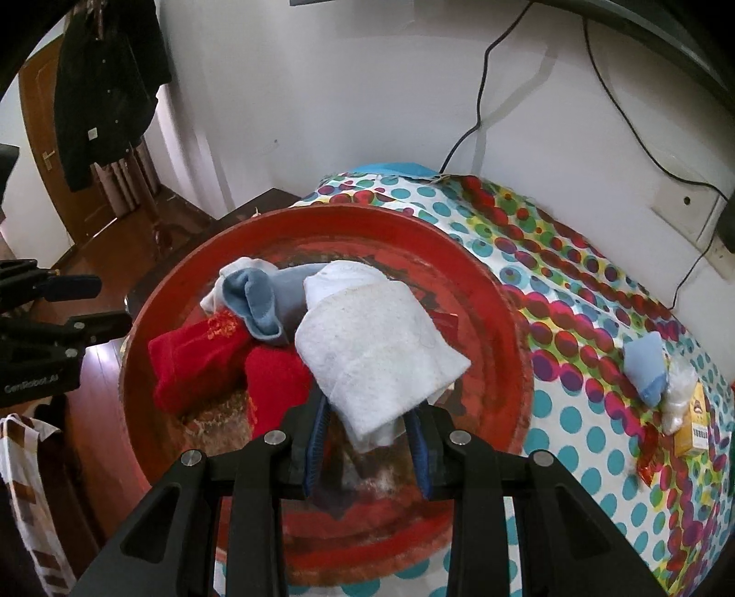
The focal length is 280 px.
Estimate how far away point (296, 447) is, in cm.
7.2
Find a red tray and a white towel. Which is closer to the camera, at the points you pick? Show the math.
Red tray: pixel (379, 537), depth ~ 13.6 cm
White towel: pixel (373, 351), depth ~ 9.0 cm
Depths: 9.0 < 13.6
Closer: white towel
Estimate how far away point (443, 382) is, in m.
0.09
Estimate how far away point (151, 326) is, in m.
0.21
